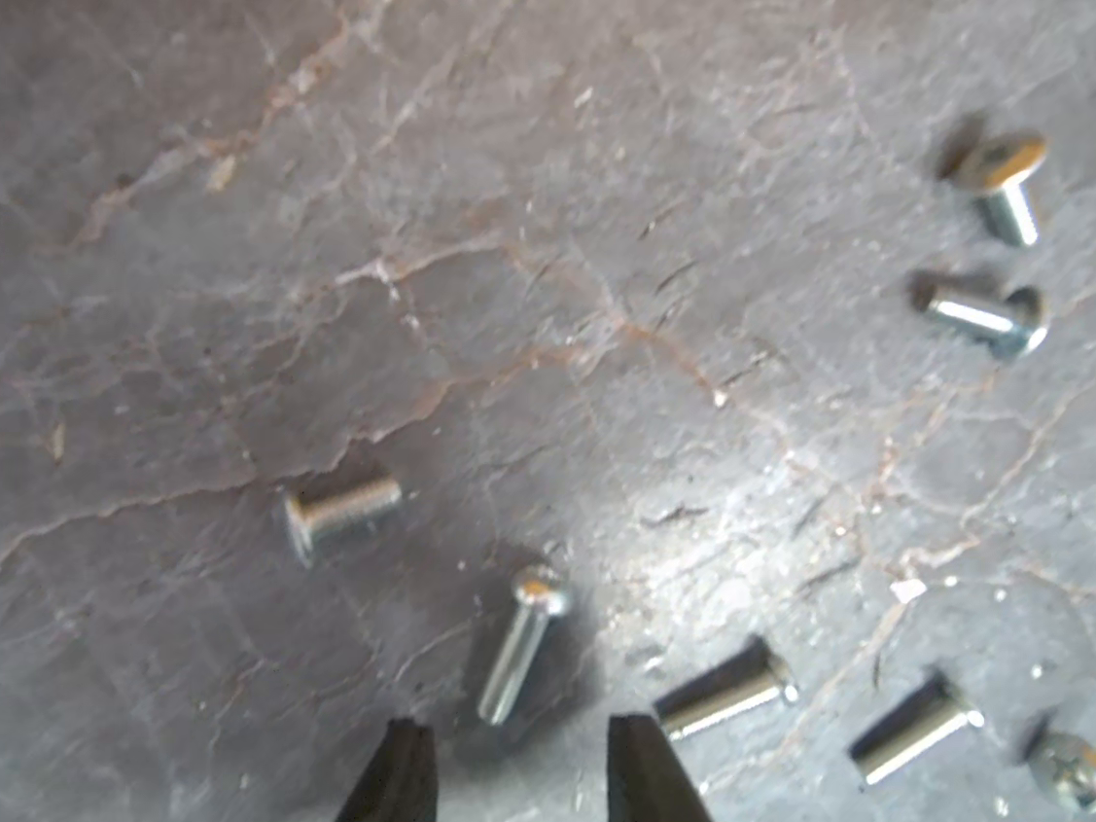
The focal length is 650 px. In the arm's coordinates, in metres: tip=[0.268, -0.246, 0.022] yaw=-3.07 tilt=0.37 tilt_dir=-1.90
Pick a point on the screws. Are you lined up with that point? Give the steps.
Screws: at (342, 514)
Going straight down, the gripper lands at: (502, 719)
Error right in the picture ≈ -0.023 m
Error up in the picture ≈ 0.034 m
Picture right, in the arm's axes = (cos(yaw), sin(yaw)) = (cos(-3.07), sin(-3.07)) = (-0.997, -0.072)
Picture up, in the arm's axes = (-sin(yaw), cos(yaw)) = (0.072, -0.997)
Move = error right × picture right + error up × picture up = -0.023 × (-0.997, -0.072) + 0.034 × (0.072, -0.997) = (0.025, -0.032) m
New position = tip + move = (0.268, -0.246) + (0.025, -0.032) = (0.293, -0.278) m
Length of the move = √(0.025² + (-0.032)²) = 0.041 m
Lined up (within 0.02 m)? 0.041 ≥ 0.02, so no
